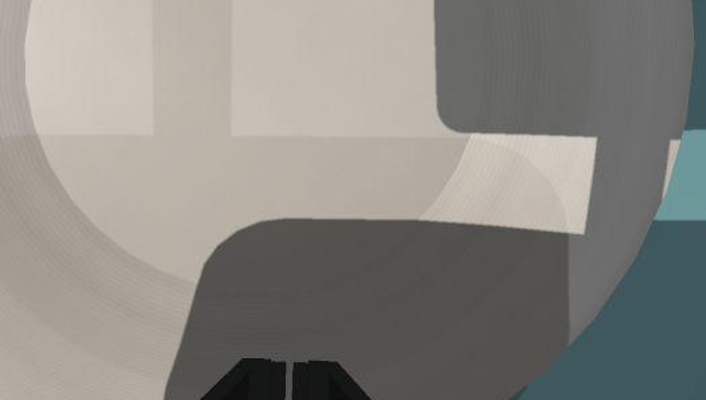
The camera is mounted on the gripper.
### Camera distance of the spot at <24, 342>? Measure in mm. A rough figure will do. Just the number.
184

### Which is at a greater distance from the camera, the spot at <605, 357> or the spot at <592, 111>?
spot at <605, 357>

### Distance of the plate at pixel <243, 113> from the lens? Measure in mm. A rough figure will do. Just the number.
196

